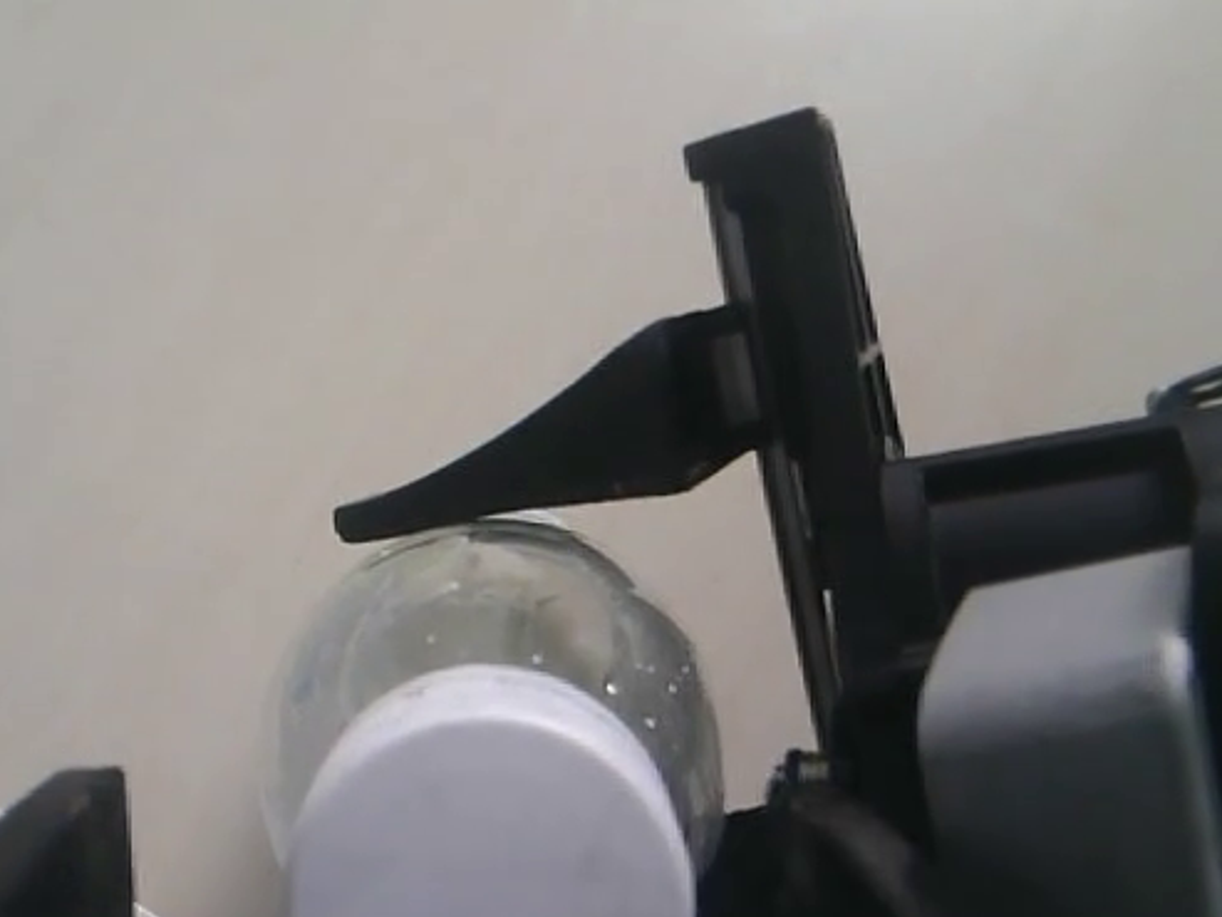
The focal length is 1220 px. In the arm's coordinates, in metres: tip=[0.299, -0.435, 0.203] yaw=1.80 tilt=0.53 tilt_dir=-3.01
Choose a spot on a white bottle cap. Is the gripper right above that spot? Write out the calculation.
White bottle cap: at (492, 883)
Going straight down, the gripper lands at: (461, 865)
Error right in the picture: about 0.002 m
Error up in the picture: about -0.001 m
Picture right, in the arm's axes = (cos(yaw), sin(yaw)) = (cos(1.80), sin(1.80)) = (-0.227, 0.974)
Picture up, in the arm's axes = (-sin(yaw), cos(yaw)) = (-0.974, -0.227)
Move = error right * picture right + error up * picture up = 0.002 * (-0.227, 0.974) + (-0.001) * (-0.974, -0.227) = (0.001, 0.002) m
Goal = tip + move = (0.299, -0.435) + (0.001, 0.002) = (0.300, -0.433) m
Length of the move = sqrt(0.001^2 + 0.002^2) = 0.002 m
Lined up (within 0.02 m)? 0.002 < 0.02, so yes
